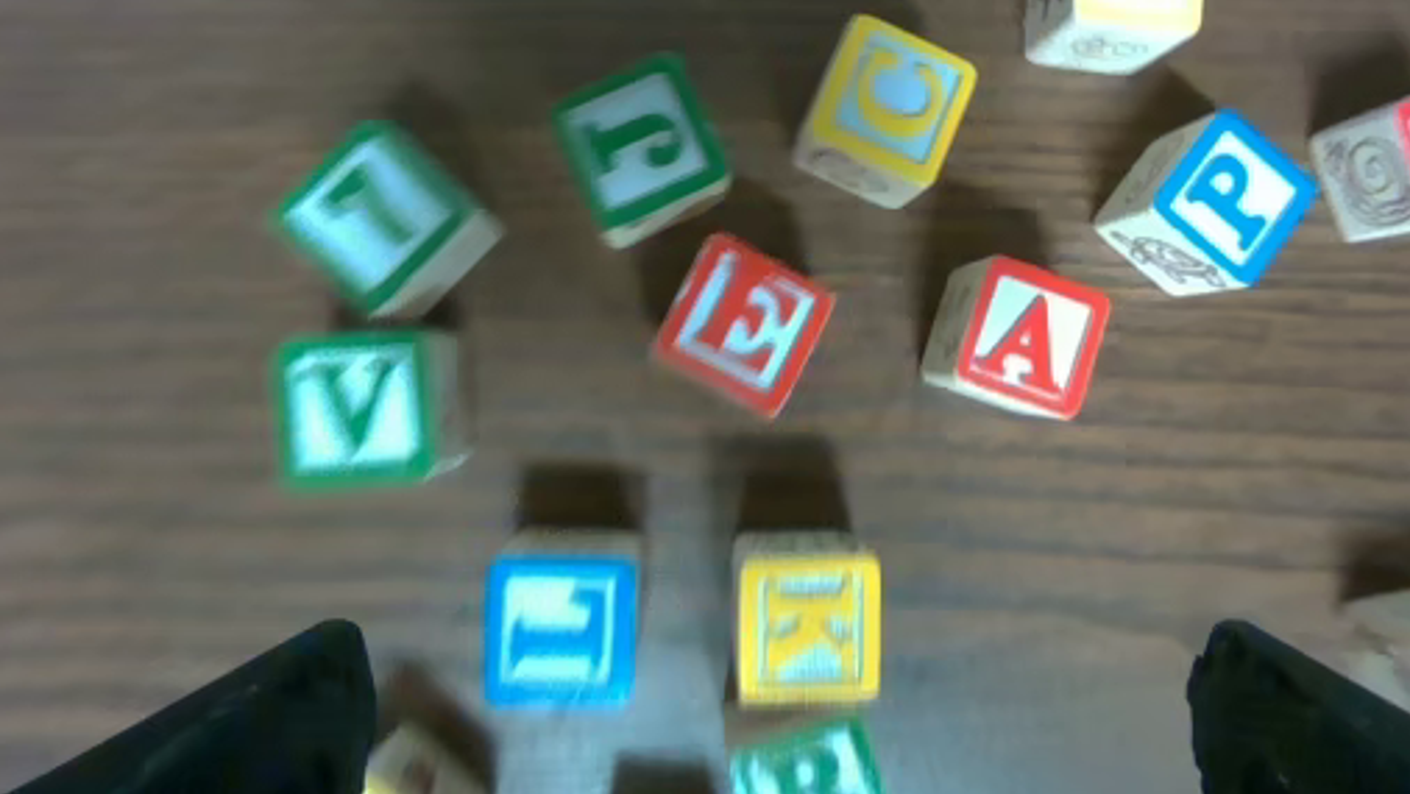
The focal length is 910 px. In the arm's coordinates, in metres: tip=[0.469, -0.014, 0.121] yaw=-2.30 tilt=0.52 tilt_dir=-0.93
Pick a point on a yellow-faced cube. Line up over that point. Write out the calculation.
Yellow-faced cube: at (809, 586)
Where the gripper would land: (711, 519)
Error right in the picture ≈ 0.019 m
Error up in the picture ≈ -0.010 m
Picture right, in the arm's axes = (cos(yaw), sin(yaw)) = (cos(-2.30), sin(-2.30)) = (-0.666, -0.746)
Picture up, in the arm's axes = (-sin(yaw), cos(yaw)) = (0.746, -0.666)
Move = error right × picture right + error up × picture up = 0.019 × (-0.666, -0.746) + (-0.010) × (0.746, -0.666) = (-0.020, -0.008) m
New position = tip + move = (0.469, -0.014) + (-0.020, -0.008) = (0.449, -0.022) m
Distance to move = √((-0.020)² + (-0.008)²) = 0.022 m
Already lined up (within 0.02 m)? 0.022 ≥ 0.02, so no
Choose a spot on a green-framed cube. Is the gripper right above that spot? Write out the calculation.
Green-framed cube: at (636, 132)
Where the gripper would land: (711, 519)
Error right in the picture ≈ -0.019 m
Error up in the picture ≈ 0.084 m
Picture right, in the arm's axes = (cos(yaw), sin(yaw)) = (cos(-2.30), sin(-2.30)) = (-0.666, -0.746)
Picture up, in the arm's axes = (-sin(yaw), cos(yaw)) = (0.746, -0.666)
Move = error right × picture right + error up × picture up = -0.019 × (-0.666, -0.746) + 0.084 × (0.746, -0.666) = (0.075, -0.042) m
New position = tip + move = (0.469, -0.014) + (0.075, -0.042) = (0.544, -0.056) m
Distance to move = √(0.075² + (-0.042)²) = 0.086 m
Lined up (within 0.02 m)? 0.086 ≥ 0.02, so no
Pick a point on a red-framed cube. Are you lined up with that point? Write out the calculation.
Red-framed cube: at (748, 321)
Where the gripper would land: (711, 519)
Error right in the picture ≈ 0.005 m
Error up in the picture ≈ 0.045 m
Picture right, in the arm's axes = (cos(yaw), sin(yaw)) = (cos(-2.30), sin(-2.30)) = (-0.666, -0.746)
Picture up, in the arm's axes = (-sin(yaw), cos(yaw)) = (0.746, -0.666)
Move = error right × picture right + error up × picture up = 0.005 × (-0.666, -0.746) + 0.045 × (0.746, -0.666) = (0.030, -0.034) m
New position = tip + move = (0.469, -0.014) + (0.030, -0.034) = (0.499, -0.048) m
Distance to move = √(0.030² + (-0.034)²) = 0.045 m
Lined up (within 0.02 m)? 0.045 ≥ 0.02, so no
